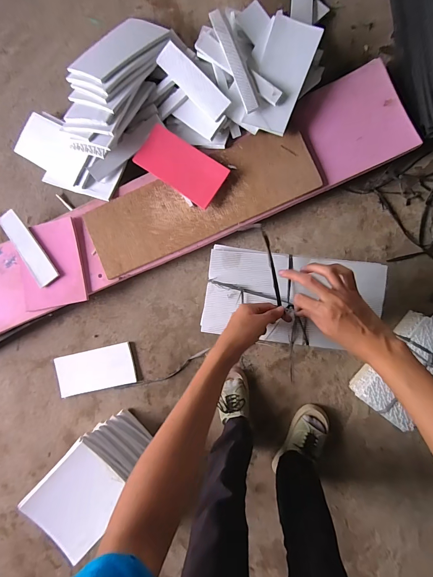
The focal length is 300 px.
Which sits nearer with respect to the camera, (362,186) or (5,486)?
(362,186)

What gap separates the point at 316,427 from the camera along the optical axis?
0.90m

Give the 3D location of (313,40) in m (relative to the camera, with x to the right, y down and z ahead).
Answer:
(0.255, -0.653, 0.795)

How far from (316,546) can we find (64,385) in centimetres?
84.9

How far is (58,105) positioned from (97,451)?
119.4 centimetres

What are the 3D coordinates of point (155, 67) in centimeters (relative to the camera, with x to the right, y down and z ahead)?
(-18.0, -65.5, 89.4)

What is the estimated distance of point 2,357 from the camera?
1059mm

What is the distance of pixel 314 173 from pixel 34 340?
1062mm

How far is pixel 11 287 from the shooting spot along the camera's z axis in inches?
39.32

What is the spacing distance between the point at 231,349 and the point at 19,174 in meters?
1.07

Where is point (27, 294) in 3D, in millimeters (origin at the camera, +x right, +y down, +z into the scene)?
(-608, 21, 971)

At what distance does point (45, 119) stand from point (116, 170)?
0.940 feet

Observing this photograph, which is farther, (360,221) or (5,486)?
(5,486)

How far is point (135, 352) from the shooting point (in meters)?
1.00

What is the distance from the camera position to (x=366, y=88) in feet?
2.73

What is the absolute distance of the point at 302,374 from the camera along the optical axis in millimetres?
929

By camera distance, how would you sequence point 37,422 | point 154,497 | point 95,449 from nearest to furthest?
point 154,497 < point 95,449 < point 37,422

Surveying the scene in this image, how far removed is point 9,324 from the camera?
3.224ft

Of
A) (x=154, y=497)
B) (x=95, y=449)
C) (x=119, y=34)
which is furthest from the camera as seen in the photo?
(x=119, y=34)

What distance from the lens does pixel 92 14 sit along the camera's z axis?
1.08m

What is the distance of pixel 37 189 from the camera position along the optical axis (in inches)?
40.82

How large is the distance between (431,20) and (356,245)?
1.908ft
